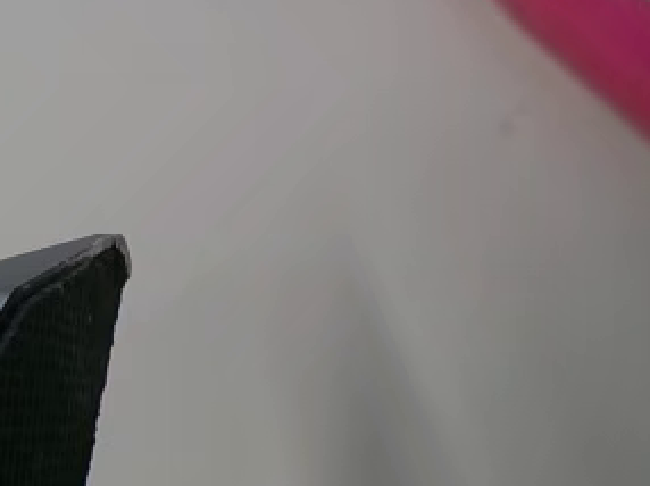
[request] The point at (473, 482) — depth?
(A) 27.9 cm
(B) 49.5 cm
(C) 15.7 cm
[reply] C
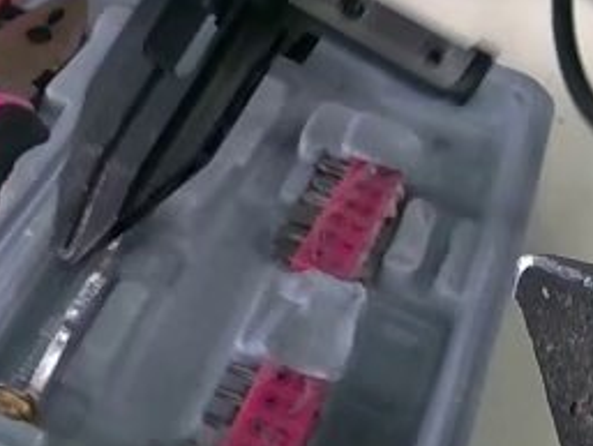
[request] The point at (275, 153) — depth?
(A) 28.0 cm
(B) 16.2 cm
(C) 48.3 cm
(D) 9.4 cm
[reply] A
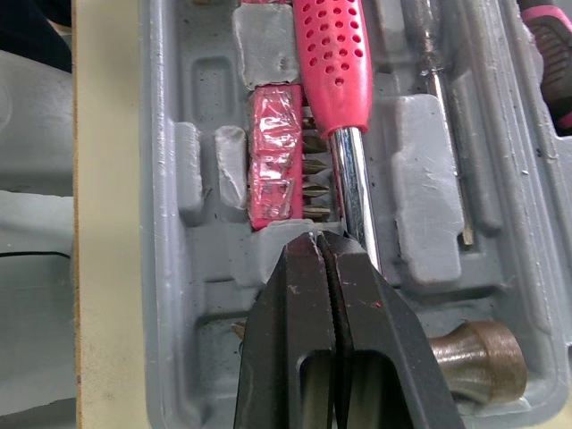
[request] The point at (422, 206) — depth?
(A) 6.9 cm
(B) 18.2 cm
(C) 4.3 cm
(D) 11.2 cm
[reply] D
